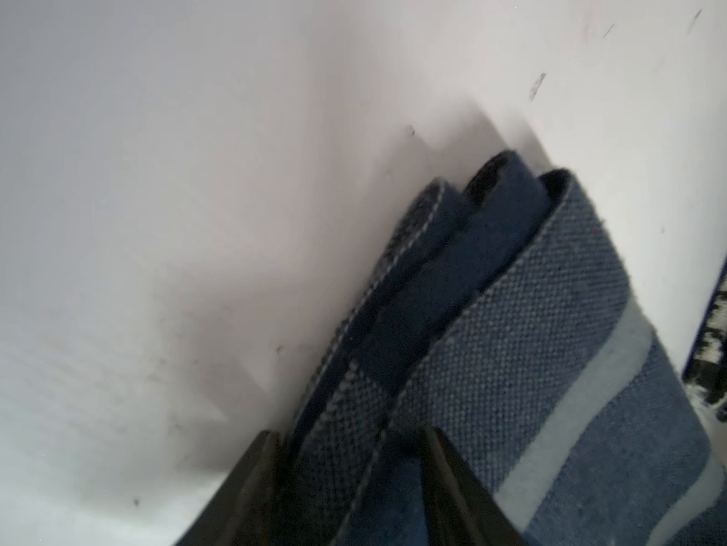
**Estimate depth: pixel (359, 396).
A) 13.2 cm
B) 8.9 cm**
B) 8.9 cm

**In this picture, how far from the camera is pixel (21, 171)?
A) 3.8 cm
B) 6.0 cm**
B) 6.0 cm

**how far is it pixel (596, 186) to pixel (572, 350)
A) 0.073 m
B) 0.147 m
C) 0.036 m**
A) 0.073 m

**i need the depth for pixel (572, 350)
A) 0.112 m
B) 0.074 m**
A) 0.112 m

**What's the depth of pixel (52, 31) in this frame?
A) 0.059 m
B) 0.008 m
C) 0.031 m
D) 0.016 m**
A) 0.059 m

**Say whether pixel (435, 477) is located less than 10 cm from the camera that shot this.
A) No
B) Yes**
B) Yes

